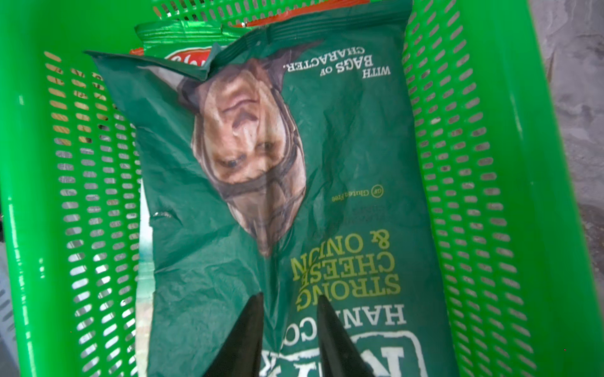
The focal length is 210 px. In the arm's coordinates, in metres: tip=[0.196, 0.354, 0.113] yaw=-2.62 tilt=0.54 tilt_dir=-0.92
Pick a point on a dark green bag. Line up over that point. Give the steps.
Dark green bag: pixel (275, 139)
Going straight down, the gripper lands at: (296, 276)
Offset right in the picture ≈ -0.012 m
Offset up in the picture ≈ 0.079 m
Picture right, in the arm's axes = (cos(yaw), sin(yaw)) = (cos(-2.62), sin(-2.62)) = (-0.867, -0.498)
Picture up, in the arm's axes = (-sin(yaw), cos(yaw)) = (0.498, -0.867)
Move = offset right × picture right + offset up × picture up = -0.012 × (-0.867, -0.498) + 0.079 × (0.498, -0.867) = (0.050, -0.063) m
Target = tip + move = (0.196, 0.354) + (0.050, -0.063) = (0.246, 0.291) m
Distance to move = √(0.050² + (-0.063)²) = 0.080 m
Lined up before the move (within 0.02 m)? 0.080 ≥ 0.02, so no
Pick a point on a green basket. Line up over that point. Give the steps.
Green basket: pixel (525, 313)
Going straight down, the gripper lands at: (296, 276)
Offset right in the picture ≈ 0.109 m
Offset up in the picture ≈ -0.004 m
Picture right, in the arm's axes = (cos(yaw), sin(yaw)) = (cos(-2.62), sin(-2.62)) = (-0.867, -0.498)
Picture up, in the arm's axes = (-sin(yaw), cos(yaw)) = (0.498, -0.867)
Move = offset right × picture right + offset up × picture up = 0.109 × (-0.867, -0.498) + (-0.004) × (0.498, -0.867) = (-0.096, -0.051) m
Target = tip + move = (0.196, 0.354) + (-0.096, -0.051) = (0.100, 0.303) m
Distance to move = √((-0.096)² + (-0.051)²) = 0.109 m
Lined up before the move (within 0.02 m)? 0.109 ≥ 0.02, so no
